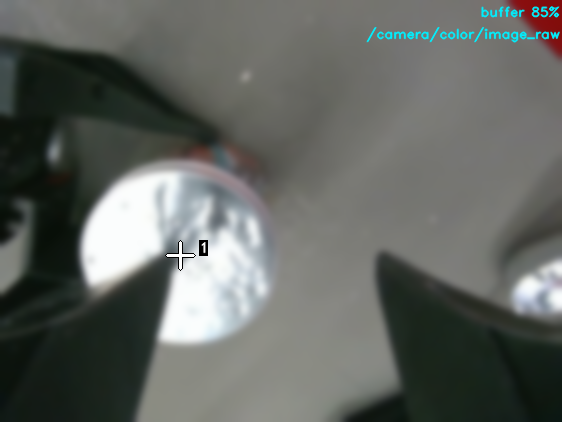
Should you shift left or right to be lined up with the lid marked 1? left
